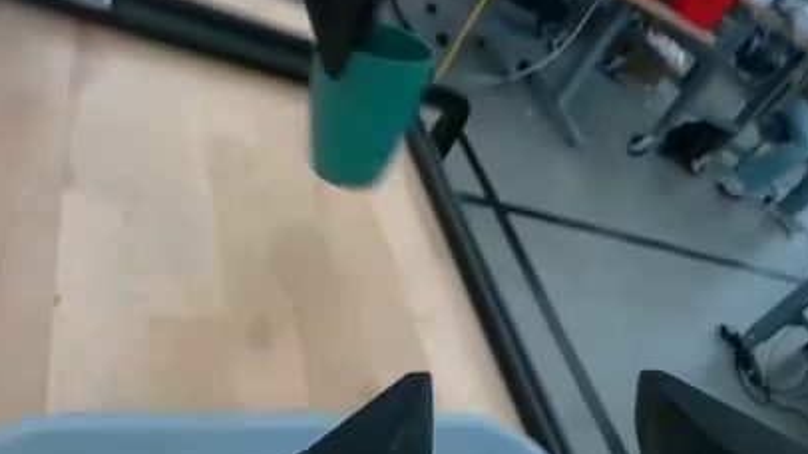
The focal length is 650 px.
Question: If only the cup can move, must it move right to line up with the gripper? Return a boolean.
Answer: true

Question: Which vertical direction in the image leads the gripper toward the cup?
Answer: up

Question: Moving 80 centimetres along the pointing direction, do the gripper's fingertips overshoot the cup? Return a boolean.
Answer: true

